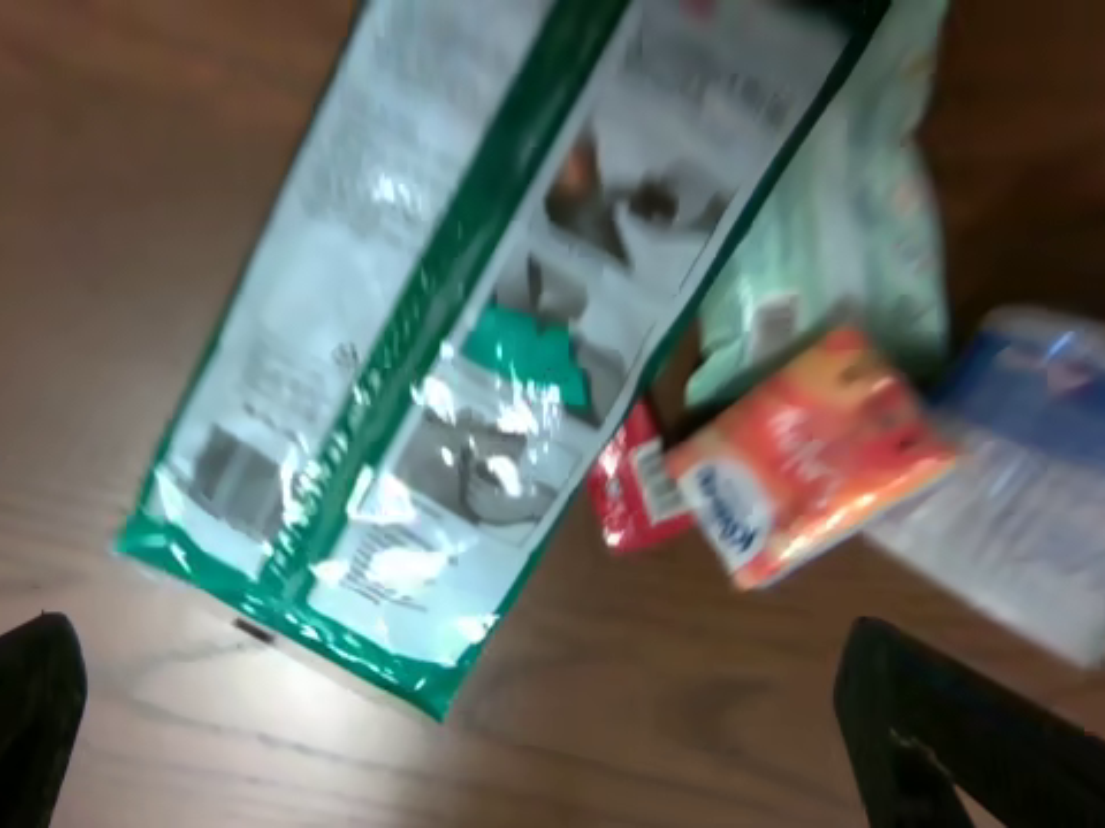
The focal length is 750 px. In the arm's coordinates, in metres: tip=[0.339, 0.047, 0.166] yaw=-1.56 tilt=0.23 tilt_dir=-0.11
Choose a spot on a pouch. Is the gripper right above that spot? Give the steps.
Pouch: pixel (459, 346)
Going straight down, the gripper lands at: (441, 422)
Gap right in the image: about 0.005 m
Gap up in the image: about 0.025 m
Image right, in the arm's axes = (cos(yaw), sin(yaw)) = (cos(-1.56), sin(-1.56)) = (0.011, -1.000)
Image up, in the arm's axes = (-sin(yaw), cos(yaw)) = (1.000, 0.011)
Move = gap right * image right + gap up * image up = 0.005 * (0.011, -1.000) + 0.025 * (1.000, 0.011) = (0.025, -0.005) m
Goal = tip + move = (0.339, 0.047) + (0.025, -0.005) = (0.364, 0.042) m
Distance to move = sqrt(0.025^2 + (-0.005)^2) = 0.025 m
Lined up (within 0.02 m)? 0.025 >= 0.02, so no
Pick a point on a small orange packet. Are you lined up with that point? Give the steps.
Small orange packet: pixel (793, 463)
Going straight down, the gripper lands at: (441, 422)
Gap right in the image: about 0.107 m
Gap up in the image: about -0.009 m
Image right, in the arm's axes = (cos(yaw), sin(yaw)) = (cos(-1.56), sin(-1.56)) = (0.011, -1.000)
Image up, in the arm's axes = (-sin(yaw), cos(yaw)) = (1.000, 0.011)
Move = gap right * image right + gap up * image up = 0.107 * (0.011, -1.000) + (-0.009) * (1.000, 0.011) = (-0.008, -0.107) m
Goal = tip + move = (0.339, 0.047) + (-0.008, -0.107) = (0.331, -0.060) m
Distance to move = sqrt((-0.008)^2 + (-0.107)^2) = 0.107 m
Lined up (within 0.02 m)? 0.107 >= 0.02, so no
